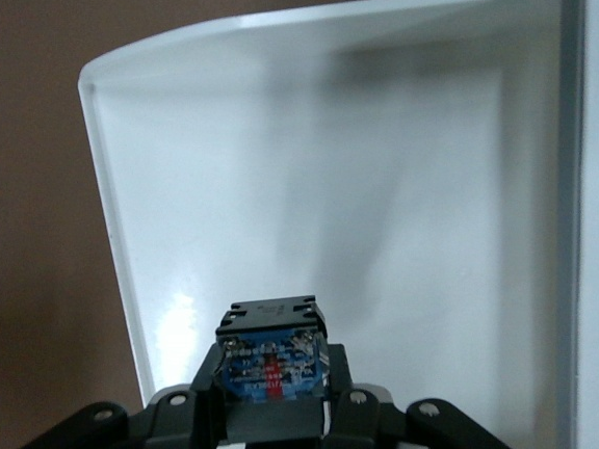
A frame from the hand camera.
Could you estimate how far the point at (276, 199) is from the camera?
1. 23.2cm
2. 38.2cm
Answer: 1. 23.2cm
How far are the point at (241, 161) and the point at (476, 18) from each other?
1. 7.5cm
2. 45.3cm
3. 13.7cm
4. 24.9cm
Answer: 3. 13.7cm
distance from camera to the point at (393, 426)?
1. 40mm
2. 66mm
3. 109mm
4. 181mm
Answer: 3. 109mm
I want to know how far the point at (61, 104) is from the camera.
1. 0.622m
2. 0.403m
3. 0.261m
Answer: 2. 0.403m
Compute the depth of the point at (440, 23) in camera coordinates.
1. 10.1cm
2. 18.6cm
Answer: 2. 18.6cm
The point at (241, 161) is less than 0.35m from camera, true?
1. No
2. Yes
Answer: 2. Yes
